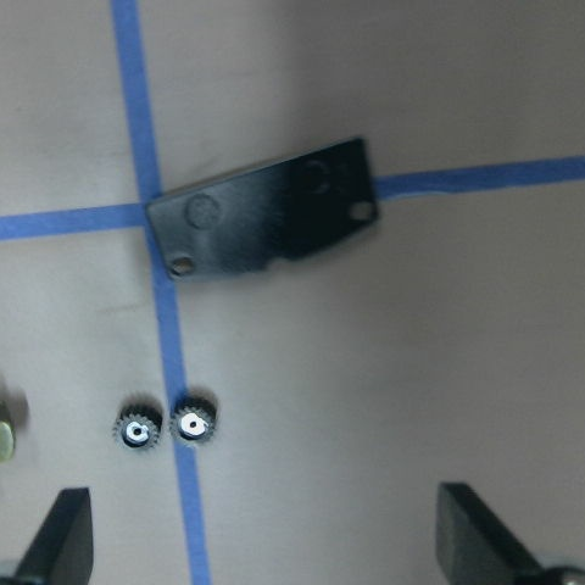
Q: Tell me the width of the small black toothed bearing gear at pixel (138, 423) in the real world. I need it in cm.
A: About 2.1cm.
